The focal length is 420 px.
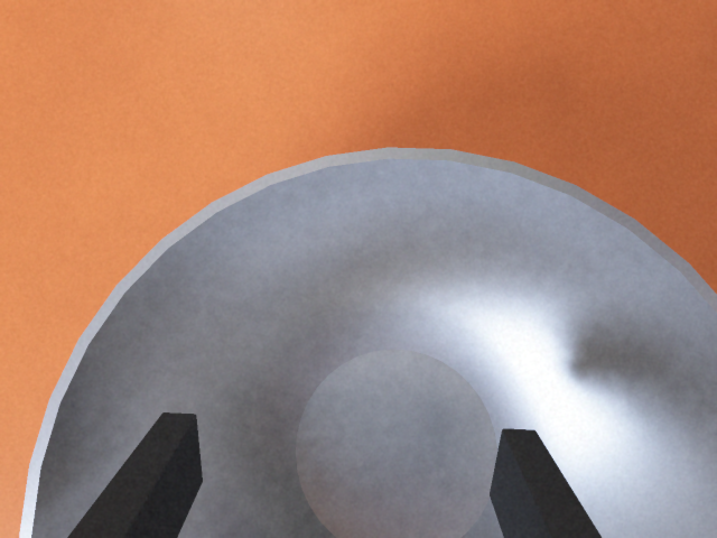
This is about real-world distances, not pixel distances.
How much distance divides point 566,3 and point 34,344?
0.26 meters

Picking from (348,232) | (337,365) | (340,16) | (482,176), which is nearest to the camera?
(482,176)

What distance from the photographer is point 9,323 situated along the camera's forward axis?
17.0cm

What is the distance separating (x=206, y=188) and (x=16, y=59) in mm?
107

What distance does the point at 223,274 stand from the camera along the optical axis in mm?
128

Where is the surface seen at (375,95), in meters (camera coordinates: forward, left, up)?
(0.174, -0.007, 0.072)

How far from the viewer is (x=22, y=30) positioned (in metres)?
0.19

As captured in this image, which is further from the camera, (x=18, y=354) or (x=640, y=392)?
(x=18, y=354)

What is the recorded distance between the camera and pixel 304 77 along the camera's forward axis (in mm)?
176

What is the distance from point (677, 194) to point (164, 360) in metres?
0.20

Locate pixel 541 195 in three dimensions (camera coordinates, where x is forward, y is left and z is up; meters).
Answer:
(0.107, -0.047, 0.019)

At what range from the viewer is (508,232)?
126 millimetres

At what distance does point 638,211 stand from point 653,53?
0.07 m

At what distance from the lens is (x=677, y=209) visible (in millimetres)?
162

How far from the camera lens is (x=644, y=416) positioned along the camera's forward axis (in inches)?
4.92

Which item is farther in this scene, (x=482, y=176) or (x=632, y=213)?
(x=632, y=213)

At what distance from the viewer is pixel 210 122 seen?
176 millimetres
